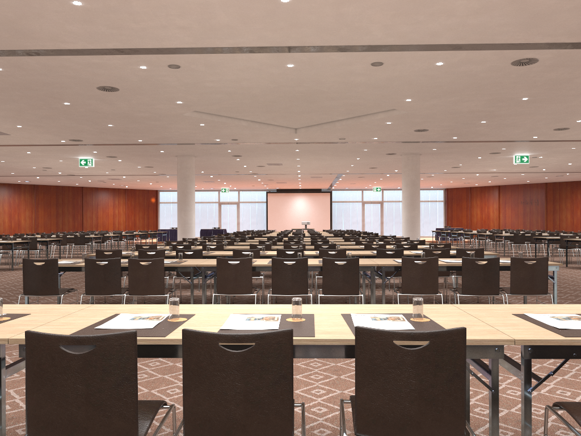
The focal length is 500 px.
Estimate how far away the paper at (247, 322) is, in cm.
262.7
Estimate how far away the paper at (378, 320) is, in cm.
261.5
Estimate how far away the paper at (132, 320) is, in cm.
265.8
